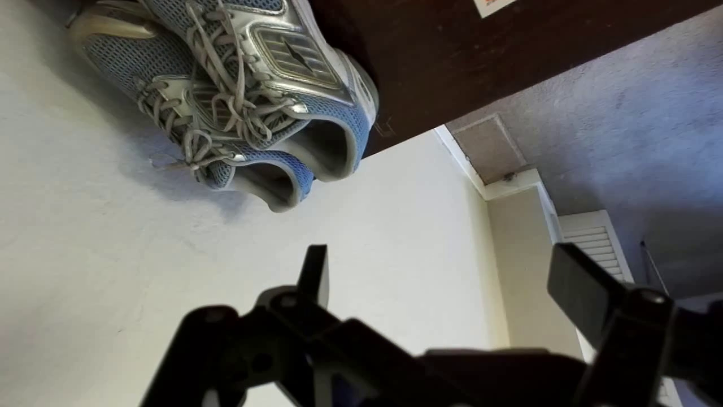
[request] What's nearer the camera in this picture, the sneakers @ (243, 85) or pixel (416, 184)? Reply in plain English.
[reply] Comparing how far the sneakers @ (243, 85) and pixel (416, 184) are from the camera, the nearer is the sneakers @ (243, 85).
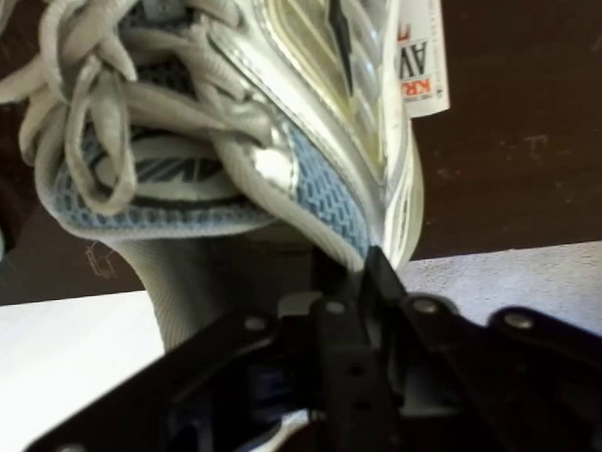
[request] What's nearer the camera in this picture, pixel (496, 36) or pixel (316, 116)? Reply in plain English.
[reply] Comparing how far pixel (496, 36) and pixel (316, 116) are from the camera, the nearer is pixel (316, 116).
